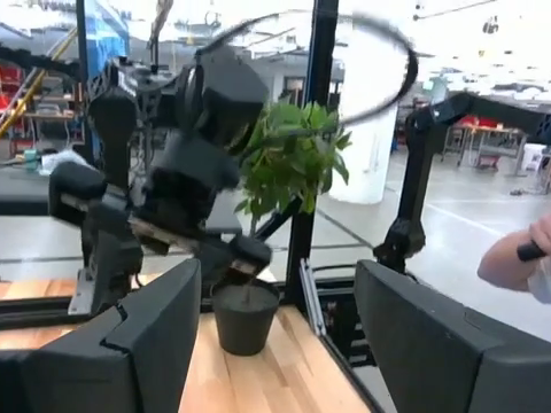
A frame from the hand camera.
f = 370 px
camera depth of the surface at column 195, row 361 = 591 millimeters
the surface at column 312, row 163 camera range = 555 millimeters
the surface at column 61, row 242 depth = 2886 millimeters
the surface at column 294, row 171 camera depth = 542 millimeters
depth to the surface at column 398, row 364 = 84 millimeters
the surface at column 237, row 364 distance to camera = 600 millimeters
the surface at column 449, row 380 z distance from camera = 67 millimeters
